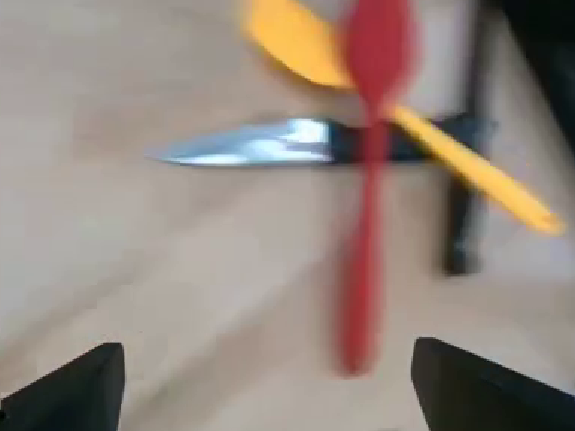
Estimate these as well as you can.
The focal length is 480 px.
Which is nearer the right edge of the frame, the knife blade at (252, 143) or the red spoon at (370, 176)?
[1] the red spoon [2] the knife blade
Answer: 1
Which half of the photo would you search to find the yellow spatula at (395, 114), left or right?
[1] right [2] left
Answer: 1
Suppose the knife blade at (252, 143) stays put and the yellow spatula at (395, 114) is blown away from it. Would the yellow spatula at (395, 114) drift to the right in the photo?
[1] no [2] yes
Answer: 2
